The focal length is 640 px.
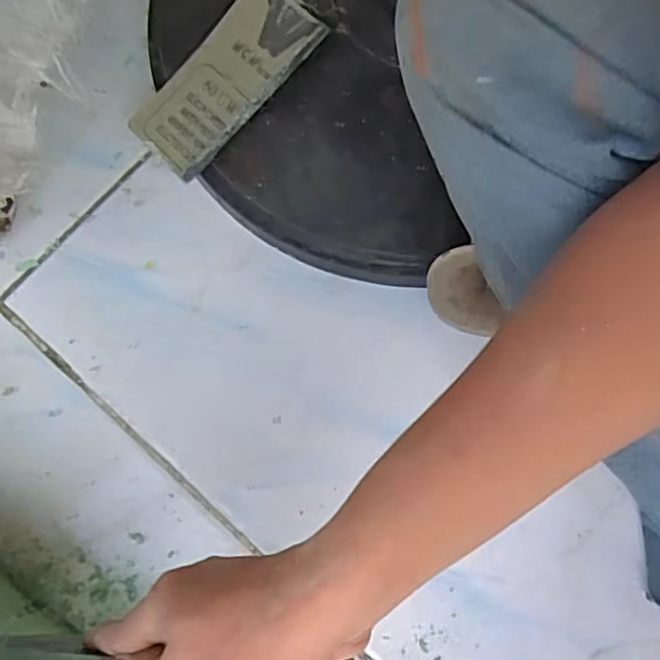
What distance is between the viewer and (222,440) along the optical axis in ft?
1.397

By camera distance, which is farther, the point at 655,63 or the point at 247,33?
the point at 247,33

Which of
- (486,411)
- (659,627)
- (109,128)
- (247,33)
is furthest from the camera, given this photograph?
(109,128)

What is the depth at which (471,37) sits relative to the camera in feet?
0.840

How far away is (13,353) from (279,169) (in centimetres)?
22.1

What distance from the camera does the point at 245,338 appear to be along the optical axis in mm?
441

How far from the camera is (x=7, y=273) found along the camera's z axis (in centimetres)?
45.9

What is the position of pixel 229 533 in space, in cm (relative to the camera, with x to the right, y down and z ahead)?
(-6.3, 12.9, 41.4)

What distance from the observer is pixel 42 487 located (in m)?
0.430

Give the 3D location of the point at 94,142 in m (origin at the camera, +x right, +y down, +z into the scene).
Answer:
(-0.174, -0.139, 0.477)

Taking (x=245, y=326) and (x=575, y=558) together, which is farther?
(x=245, y=326)

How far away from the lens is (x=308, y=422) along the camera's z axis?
0.428 meters

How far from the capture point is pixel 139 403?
43.5 centimetres

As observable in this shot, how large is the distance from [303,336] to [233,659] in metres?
0.232

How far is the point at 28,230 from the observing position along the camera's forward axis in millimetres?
464

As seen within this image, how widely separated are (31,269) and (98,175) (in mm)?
82

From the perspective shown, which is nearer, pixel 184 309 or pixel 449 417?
pixel 449 417

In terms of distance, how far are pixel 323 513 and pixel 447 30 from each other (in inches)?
11.50

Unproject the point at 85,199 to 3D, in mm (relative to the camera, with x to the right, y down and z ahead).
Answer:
(-177, -95, 467)

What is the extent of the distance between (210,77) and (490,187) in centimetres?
23.4

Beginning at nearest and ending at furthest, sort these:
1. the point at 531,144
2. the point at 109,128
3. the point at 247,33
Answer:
1. the point at 531,144
2. the point at 247,33
3. the point at 109,128

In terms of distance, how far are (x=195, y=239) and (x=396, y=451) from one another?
0.263 meters

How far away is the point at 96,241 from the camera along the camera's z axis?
461 millimetres
